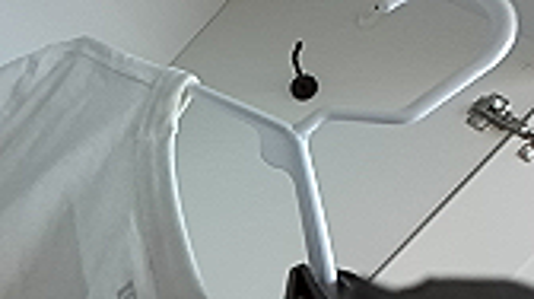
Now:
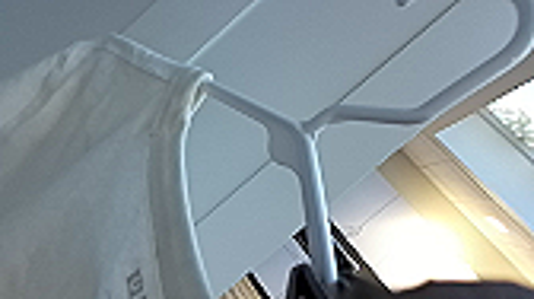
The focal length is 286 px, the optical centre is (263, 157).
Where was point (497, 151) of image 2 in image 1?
out of view
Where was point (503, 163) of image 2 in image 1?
out of view
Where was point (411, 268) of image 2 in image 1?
out of view
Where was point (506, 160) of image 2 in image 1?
out of view
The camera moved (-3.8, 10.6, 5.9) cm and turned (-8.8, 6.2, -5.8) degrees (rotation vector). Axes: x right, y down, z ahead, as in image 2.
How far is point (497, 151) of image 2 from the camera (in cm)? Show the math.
In image 1: out of view, so can't triangulate
Depth ≈ 277.0 cm
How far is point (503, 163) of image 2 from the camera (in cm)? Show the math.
In image 1: out of view, so can't triangulate
Depth ≈ 274.6 cm
